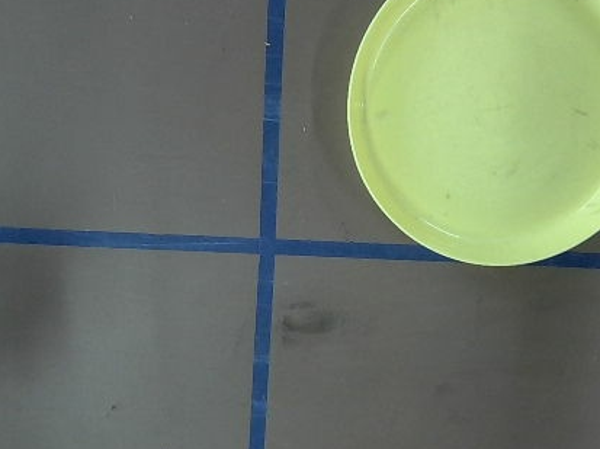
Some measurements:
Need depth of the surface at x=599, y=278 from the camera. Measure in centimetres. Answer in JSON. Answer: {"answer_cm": 42.2}
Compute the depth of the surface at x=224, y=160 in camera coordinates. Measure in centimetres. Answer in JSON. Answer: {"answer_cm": 40.3}
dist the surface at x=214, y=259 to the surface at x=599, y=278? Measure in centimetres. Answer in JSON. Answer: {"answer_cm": 24.2}
